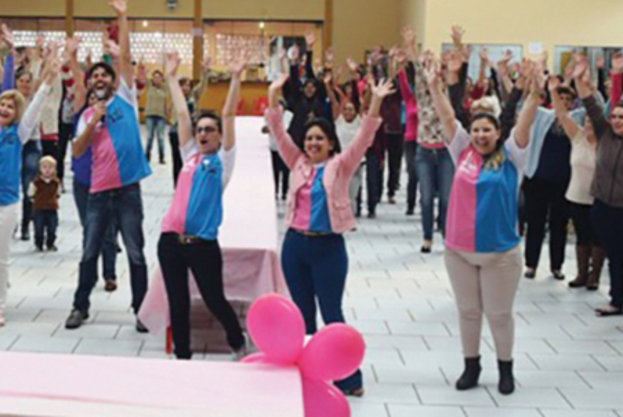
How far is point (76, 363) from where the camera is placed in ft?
12.5

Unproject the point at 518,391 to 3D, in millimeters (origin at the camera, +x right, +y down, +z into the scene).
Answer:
(1092, 971, 6485)

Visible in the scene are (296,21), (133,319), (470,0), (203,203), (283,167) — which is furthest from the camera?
(296,21)

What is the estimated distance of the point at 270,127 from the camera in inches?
233

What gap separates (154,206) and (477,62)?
1361 centimetres

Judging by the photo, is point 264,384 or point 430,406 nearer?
point 264,384

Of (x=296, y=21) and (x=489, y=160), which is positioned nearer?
(x=489, y=160)

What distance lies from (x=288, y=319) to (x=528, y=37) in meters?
22.8

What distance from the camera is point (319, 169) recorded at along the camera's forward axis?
5931mm

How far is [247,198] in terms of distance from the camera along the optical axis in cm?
865

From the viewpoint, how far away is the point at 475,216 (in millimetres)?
6033

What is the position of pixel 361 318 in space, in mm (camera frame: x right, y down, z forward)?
(334, 751, 8225)

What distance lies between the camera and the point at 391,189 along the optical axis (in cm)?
1431

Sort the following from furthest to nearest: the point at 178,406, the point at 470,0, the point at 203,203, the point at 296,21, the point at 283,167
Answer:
1. the point at 296,21
2. the point at 470,0
3. the point at 283,167
4. the point at 203,203
5. the point at 178,406

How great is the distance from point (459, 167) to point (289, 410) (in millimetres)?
3037

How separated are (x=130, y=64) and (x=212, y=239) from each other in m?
1.91

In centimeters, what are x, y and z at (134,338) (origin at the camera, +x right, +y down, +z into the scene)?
(-109, 81, 727)

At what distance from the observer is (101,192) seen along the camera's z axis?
7.42 metres

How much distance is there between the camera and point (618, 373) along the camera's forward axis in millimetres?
6950

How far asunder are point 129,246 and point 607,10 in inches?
799

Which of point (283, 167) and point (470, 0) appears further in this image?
point (470, 0)

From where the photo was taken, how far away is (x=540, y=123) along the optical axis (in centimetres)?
919

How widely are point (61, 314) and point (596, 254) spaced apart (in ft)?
13.7
